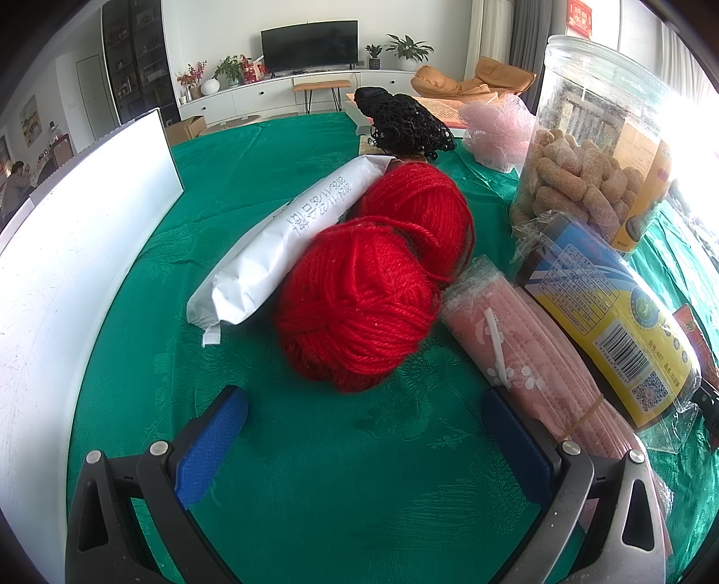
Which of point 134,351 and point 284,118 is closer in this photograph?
point 134,351

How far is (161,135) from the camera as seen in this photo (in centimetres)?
16.7

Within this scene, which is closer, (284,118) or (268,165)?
(268,165)

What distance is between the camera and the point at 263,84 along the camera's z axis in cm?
179.9

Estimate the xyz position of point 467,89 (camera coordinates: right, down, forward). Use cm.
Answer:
(65.9, -140.6, 125.1)

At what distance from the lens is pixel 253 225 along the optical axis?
0.19m

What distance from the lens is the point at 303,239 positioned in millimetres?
100

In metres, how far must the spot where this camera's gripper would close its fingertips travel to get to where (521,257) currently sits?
0.11

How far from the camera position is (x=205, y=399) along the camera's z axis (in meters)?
0.11

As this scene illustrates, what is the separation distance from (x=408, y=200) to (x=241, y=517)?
5.88 inches

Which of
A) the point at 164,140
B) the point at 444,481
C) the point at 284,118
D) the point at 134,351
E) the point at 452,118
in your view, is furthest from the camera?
the point at 284,118

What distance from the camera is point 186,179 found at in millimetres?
252

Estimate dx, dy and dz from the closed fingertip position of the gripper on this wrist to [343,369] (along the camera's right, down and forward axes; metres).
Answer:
(-0.007, -0.014, -0.036)

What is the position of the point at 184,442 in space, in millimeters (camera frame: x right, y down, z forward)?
(-56, 41, 66)

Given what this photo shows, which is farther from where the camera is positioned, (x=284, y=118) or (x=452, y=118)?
(x=284, y=118)

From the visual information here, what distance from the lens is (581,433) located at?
8.7 centimetres

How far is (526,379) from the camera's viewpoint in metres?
0.11

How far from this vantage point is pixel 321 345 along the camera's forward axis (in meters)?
0.09

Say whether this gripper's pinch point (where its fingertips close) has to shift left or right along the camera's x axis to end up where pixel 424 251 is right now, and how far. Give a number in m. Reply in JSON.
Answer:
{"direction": "right", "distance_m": 0.025}

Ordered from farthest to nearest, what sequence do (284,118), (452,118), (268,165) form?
1. (284,118)
2. (452,118)
3. (268,165)

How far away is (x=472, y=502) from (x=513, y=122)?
0.977 feet

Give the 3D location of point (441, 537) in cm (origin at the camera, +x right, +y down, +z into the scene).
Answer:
(3.1, 8.9, 7.9)

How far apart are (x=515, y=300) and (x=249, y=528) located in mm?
156

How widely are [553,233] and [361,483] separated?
14.8 centimetres

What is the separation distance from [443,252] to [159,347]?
0.518 feet

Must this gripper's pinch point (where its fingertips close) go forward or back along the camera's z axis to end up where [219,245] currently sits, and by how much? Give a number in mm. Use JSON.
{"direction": "forward", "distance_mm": 43}

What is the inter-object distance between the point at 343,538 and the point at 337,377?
66 millimetres
